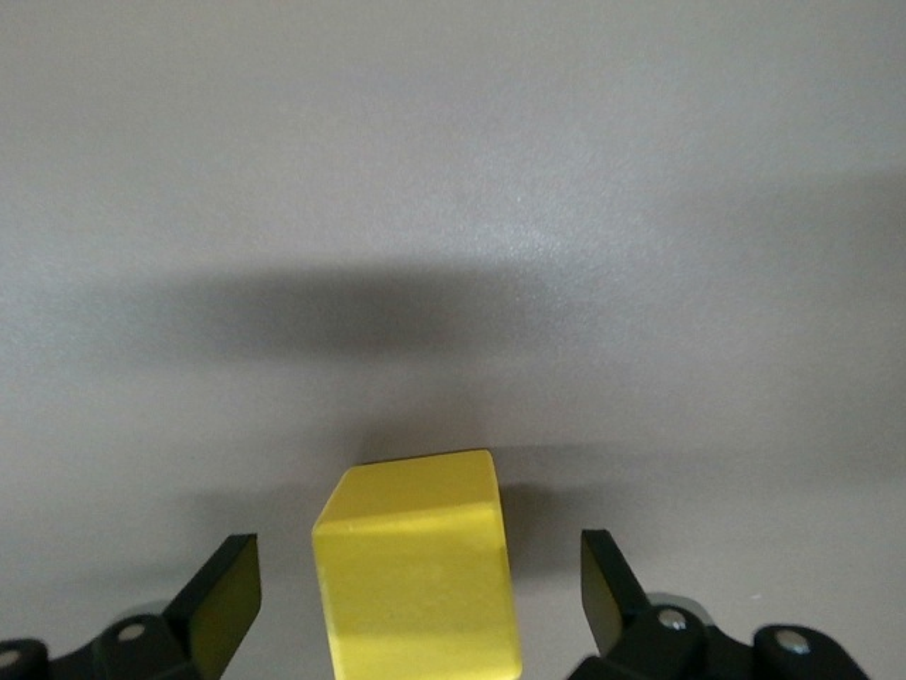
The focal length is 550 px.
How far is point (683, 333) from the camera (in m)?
0.180
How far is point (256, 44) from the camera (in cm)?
16.9
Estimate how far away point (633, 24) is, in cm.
16.9
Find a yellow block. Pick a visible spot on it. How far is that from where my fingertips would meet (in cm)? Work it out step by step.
Where the fingertips would meet: pixel (420, 541), depth ~ 16.4 cm
Yellow block: pixel (406, 534), depth ~ 13.8 cm
Forward = object depth - fingertip depth = 13.8 - 16.4 = -2.6 cm
Right of the fingertips ~ -0.2 cm
Down from the fingertips ~ -1.1 cm
Straight-line distance = sqrt(forward**2 + right**2 + down**2) = sqrt((-2.6)**2 + (-0.2)**2 + (-1.1)**2) = 2.8 cm
